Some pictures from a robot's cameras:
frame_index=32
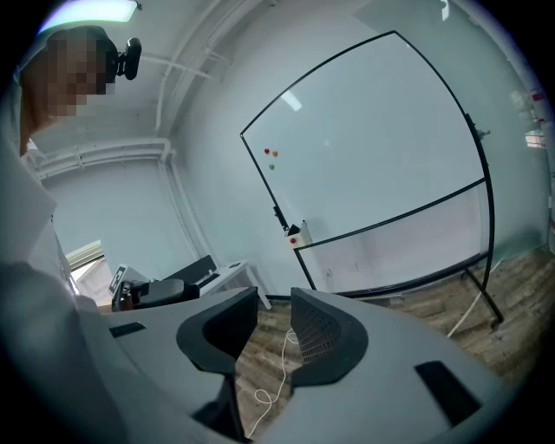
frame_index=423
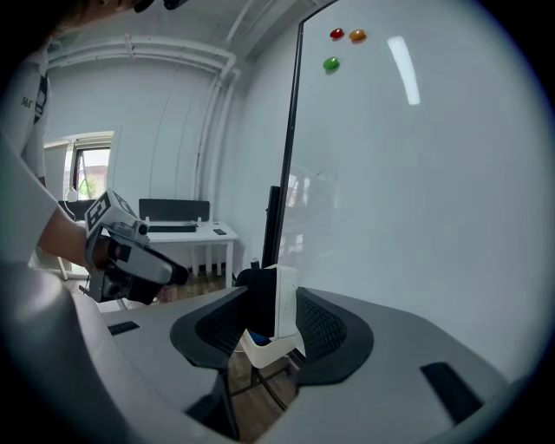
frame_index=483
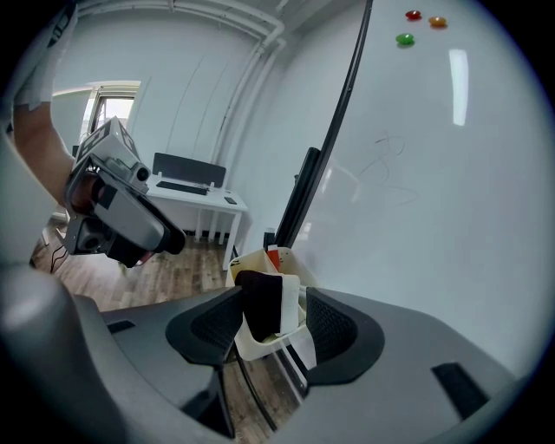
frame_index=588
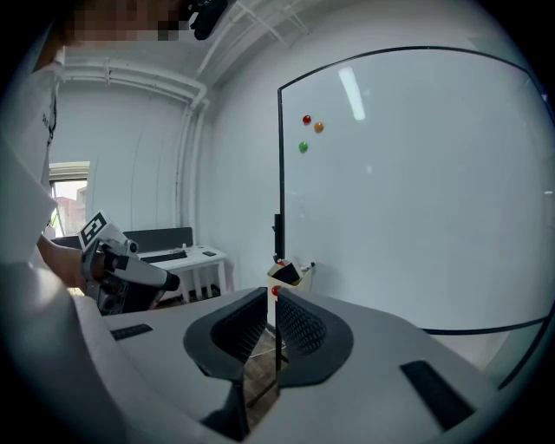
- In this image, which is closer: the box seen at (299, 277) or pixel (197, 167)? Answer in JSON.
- {"value": "box seen at (299, 277)"}
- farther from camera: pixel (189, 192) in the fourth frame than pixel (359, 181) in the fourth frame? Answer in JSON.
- {"value": true}
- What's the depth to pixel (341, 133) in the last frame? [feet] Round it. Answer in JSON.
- {"value_ft": 1}
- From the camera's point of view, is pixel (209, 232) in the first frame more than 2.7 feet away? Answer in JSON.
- {"value": true}
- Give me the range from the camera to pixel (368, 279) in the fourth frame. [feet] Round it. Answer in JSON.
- {"value_ft": 1}
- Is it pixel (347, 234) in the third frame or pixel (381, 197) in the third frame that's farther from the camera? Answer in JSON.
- {"value": "pixel (347, 234) in the third frame"}
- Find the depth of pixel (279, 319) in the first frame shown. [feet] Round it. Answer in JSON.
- {"value_ft": 4}
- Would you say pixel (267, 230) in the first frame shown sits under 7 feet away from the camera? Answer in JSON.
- {"value": true}
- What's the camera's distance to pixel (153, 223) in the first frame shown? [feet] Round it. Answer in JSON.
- {"value_ft": 4}
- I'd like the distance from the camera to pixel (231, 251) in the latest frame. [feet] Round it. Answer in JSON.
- {"value_ft": 4}
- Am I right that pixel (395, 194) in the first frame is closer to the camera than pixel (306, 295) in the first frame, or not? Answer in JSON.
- {"value": false}
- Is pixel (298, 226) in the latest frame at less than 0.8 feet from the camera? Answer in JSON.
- {"value": false}
